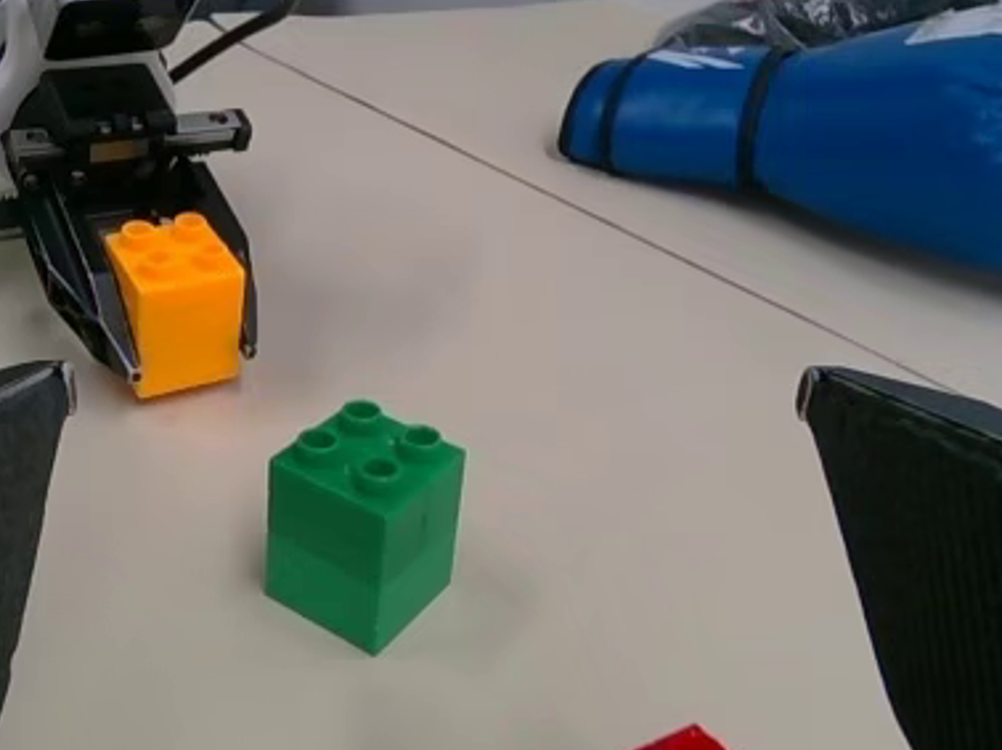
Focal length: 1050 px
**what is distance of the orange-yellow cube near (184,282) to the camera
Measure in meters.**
0.292 meters or so.

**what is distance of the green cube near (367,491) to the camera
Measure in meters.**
0.213 meters or so.

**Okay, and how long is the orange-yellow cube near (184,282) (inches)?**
1.9 inches end to end.

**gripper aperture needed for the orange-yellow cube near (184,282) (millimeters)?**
Something like 33 millimeters.

